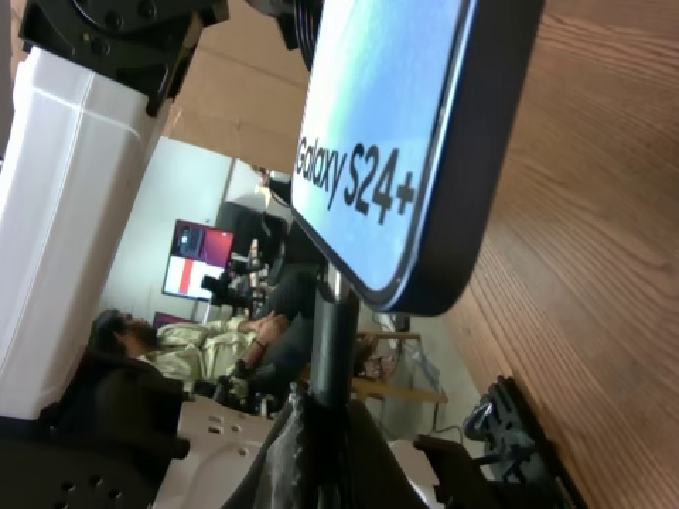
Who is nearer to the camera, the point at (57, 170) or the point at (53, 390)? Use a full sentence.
Between the point at (53, 390) and the point at (57, 170), the nearer to the camera turns out to be the point at (57, 170).
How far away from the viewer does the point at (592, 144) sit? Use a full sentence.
Measured from the camera, the point at (592, 144) is 49.2 cm away.
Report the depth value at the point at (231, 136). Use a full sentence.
From the look of it, the point at (231, 136) is 75.2 cm from the camera.
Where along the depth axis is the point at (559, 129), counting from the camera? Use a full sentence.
The point at (559, 129) is at a depth of 54.6 cm.
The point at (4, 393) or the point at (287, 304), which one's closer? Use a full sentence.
Between the point at (287, 304) and the point at (4, 393), the one more in the foreground is the point at (4, 393).
